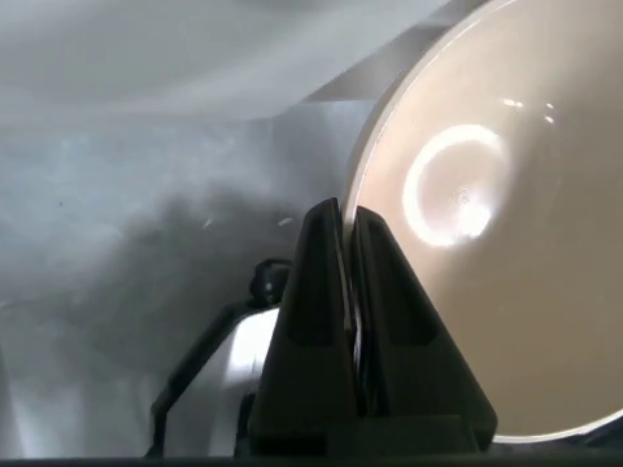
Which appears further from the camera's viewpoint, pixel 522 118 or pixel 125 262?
pixel 125 262

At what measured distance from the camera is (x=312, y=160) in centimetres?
73.8

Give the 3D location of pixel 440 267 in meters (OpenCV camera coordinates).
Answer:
(0.057, 0.015, 0.187)

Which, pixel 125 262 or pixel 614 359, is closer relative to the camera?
pixel 614 359

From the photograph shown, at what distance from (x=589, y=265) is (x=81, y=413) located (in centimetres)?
71.1

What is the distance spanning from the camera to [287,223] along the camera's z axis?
734 millimetres

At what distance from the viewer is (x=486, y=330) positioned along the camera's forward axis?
0.607 ft

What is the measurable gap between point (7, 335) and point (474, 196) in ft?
2.175

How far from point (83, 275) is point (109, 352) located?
12.6 centimetres

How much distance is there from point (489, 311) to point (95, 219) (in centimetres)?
58.5

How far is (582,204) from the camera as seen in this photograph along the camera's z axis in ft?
0.613

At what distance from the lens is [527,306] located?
19.0 centimetres

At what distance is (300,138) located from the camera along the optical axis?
72.6 centimetres

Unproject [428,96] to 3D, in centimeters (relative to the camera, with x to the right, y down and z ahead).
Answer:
(4.2, -4.9, 15.1)

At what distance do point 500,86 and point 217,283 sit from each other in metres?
0.596

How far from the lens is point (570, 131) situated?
0.178 m

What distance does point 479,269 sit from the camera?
192 millimetres

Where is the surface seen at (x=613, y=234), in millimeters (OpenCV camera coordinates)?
(134, 0, 185)

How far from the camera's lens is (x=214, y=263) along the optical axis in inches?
27.18

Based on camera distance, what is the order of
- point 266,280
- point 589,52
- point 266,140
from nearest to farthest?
point 589,52, point 266,280, point 266,140

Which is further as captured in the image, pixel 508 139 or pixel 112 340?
pixel 112 340

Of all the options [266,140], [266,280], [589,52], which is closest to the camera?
[589,52]

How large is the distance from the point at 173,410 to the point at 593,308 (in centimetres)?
44.4
